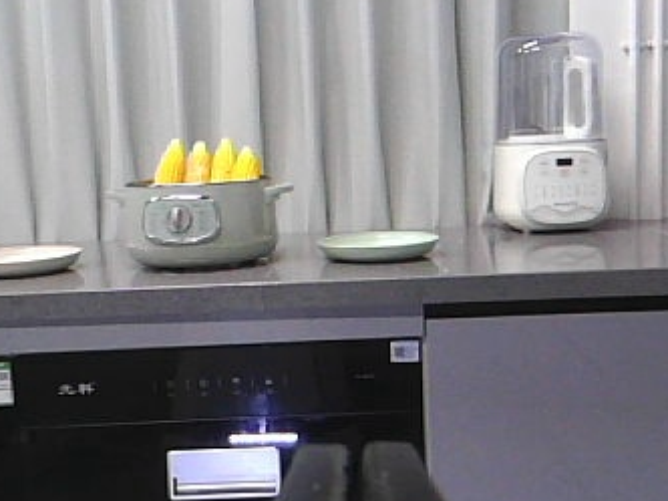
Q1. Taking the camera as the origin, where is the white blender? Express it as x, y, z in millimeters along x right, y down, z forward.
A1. (342, -199, 1804)

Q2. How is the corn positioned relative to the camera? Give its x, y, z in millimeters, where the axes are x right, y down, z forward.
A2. (-266, -184, 1694)

